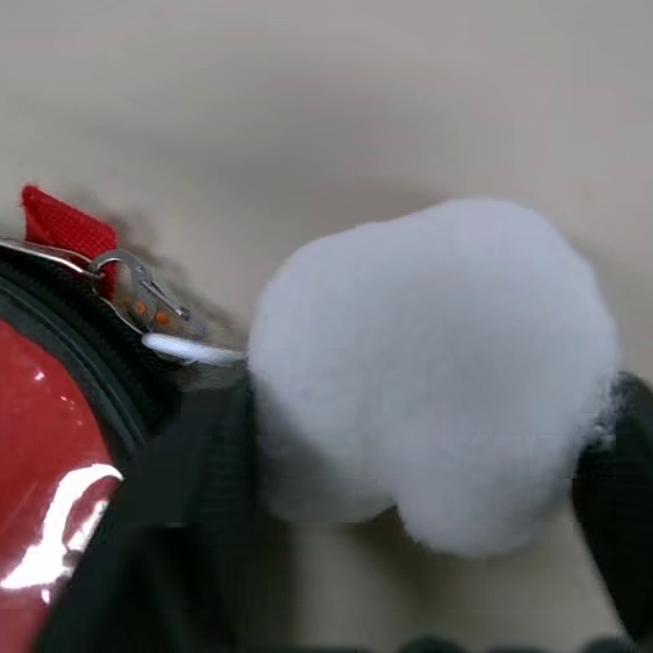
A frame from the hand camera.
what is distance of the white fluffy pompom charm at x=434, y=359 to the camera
7.6 cm
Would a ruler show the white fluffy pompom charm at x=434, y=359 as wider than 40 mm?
yes
